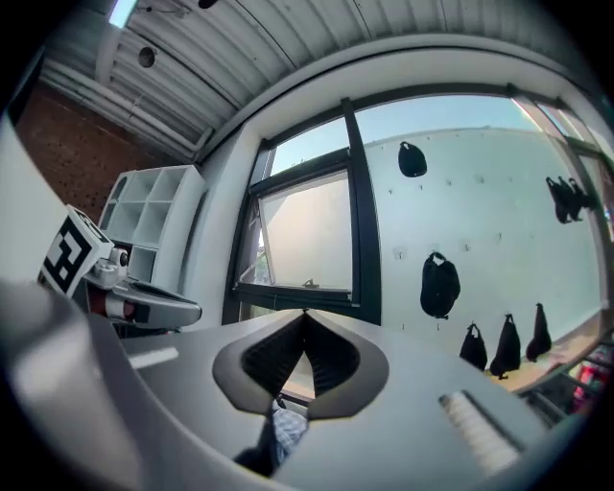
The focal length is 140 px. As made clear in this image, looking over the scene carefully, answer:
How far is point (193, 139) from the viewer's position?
1482mm

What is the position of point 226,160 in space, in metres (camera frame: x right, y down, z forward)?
(-0.661, -0.652, 1.013)

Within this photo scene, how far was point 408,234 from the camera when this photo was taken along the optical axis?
56.8 centimetres

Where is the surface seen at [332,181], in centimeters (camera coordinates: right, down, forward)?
(16.1, -37.8, 89.4)

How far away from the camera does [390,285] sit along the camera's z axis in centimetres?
55.1

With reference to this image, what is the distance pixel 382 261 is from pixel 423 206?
32.4 centimetres

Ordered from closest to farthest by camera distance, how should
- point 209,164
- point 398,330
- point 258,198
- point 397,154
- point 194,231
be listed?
point 398,330 → point 397,154 → point 194,231 → point 258,198 → point 209,164

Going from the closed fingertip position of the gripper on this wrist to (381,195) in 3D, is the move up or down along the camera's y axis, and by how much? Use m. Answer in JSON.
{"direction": "up", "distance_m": 0.283}

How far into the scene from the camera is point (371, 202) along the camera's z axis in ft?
1.93

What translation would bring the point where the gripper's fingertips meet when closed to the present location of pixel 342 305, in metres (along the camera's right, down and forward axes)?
(0.151, 0.213, 0.443)

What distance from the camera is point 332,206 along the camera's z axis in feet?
2.82

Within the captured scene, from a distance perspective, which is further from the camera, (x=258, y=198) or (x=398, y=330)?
(x=258, y=198)

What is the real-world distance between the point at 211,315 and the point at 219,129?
1978mm

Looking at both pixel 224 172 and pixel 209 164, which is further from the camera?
pixel 209 164

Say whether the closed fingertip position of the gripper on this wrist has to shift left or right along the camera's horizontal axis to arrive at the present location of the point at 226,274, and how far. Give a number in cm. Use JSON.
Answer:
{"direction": "left", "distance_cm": 57.6}

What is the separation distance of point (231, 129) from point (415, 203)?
190.2 centimetres

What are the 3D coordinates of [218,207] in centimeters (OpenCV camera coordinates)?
(-63.7, -23.1, 92.9)

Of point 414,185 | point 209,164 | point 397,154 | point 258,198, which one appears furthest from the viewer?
point 209,164

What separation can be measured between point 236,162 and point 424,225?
1381mm

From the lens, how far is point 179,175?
85.4cm

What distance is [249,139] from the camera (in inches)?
47.62

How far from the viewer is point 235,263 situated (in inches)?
38.76

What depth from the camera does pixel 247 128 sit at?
3.829 feet

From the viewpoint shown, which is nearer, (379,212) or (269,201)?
(379,212)

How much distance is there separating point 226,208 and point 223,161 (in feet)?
1.61

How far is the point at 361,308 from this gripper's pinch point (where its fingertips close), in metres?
0.49

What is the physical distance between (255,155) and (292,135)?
0.41 metres
